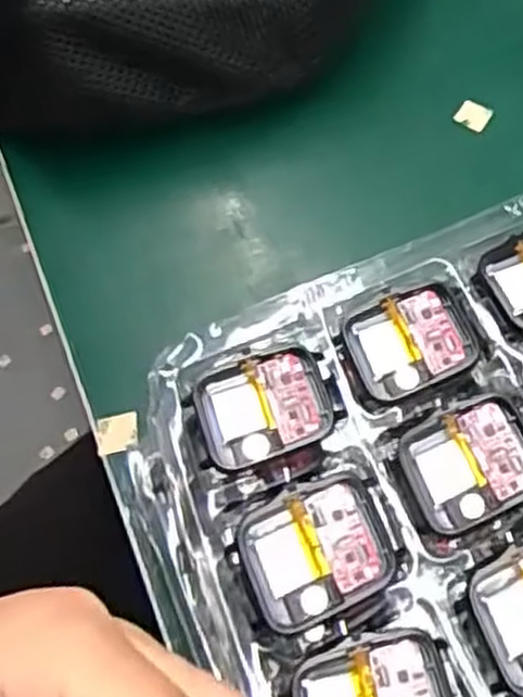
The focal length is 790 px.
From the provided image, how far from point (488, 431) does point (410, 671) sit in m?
0.074

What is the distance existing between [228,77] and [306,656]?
0.818 feet

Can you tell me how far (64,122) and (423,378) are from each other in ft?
0.700

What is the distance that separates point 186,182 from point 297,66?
8.1cm

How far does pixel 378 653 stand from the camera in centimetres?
24.0

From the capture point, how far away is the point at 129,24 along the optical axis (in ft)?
1.109

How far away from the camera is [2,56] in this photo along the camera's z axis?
1.173 feet

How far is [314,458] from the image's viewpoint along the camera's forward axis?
268mm

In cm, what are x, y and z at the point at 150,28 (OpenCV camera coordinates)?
(-4.8, -14.0, 34.0)

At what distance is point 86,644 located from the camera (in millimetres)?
187

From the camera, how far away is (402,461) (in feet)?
0.864

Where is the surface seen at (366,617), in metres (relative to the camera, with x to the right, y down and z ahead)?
(0.032, 0.078, 0.244)

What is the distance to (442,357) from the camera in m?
0.273

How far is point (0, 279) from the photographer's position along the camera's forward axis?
1201 millimetres

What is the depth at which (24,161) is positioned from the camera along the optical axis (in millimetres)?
389

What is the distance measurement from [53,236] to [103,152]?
0.052 meters

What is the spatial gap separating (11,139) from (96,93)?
0.160 feet

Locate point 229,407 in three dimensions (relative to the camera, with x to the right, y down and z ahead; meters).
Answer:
(-0.009, 0.019, 0.280)
